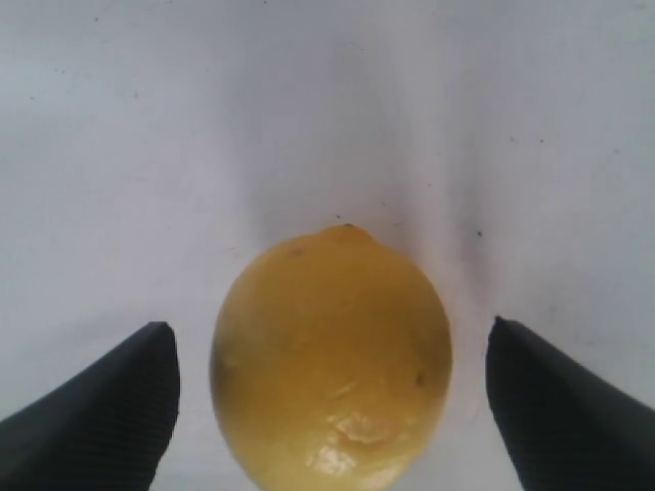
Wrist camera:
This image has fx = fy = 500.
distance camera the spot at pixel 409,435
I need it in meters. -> 0.094 meters
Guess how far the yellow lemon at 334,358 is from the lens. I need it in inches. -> 3.6 inches
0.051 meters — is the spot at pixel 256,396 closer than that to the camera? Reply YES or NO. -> NO
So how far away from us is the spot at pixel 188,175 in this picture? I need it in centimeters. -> 16.7 centimeters
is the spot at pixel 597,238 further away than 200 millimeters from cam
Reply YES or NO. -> NO
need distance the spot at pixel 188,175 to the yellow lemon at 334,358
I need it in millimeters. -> 97 millimeters
